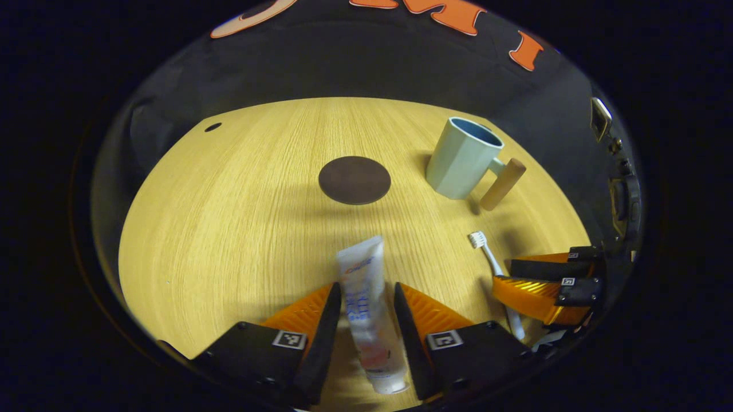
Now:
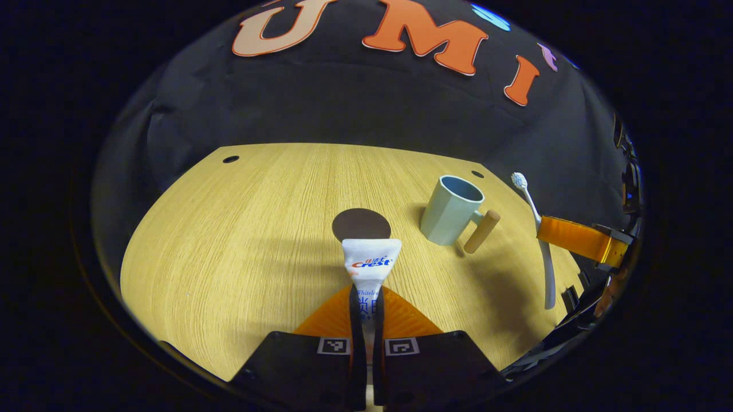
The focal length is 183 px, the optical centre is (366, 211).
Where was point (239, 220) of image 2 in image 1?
[215, 186]
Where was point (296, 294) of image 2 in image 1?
[274, 268]
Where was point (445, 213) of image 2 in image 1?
[458, 159]
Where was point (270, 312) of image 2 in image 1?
[244, 294]
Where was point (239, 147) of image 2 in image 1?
[222, 115]
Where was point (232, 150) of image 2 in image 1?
[215, 118]
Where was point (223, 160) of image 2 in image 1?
[205, 130]
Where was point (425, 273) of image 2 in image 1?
[436, 234]
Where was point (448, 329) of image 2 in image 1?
[464, 307]
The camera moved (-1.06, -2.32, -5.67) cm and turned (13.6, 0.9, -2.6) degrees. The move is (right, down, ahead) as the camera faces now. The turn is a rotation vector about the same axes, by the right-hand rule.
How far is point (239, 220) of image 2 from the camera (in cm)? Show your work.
In image 1: (215, 186)
Lens distortion: too large to triangulate
Estimated depth: about 26.7 cm
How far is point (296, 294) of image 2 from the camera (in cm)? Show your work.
In image 1: (274, 268)
Lens distortion: too large to triangulate
Estimated depth: about 19.4 cm
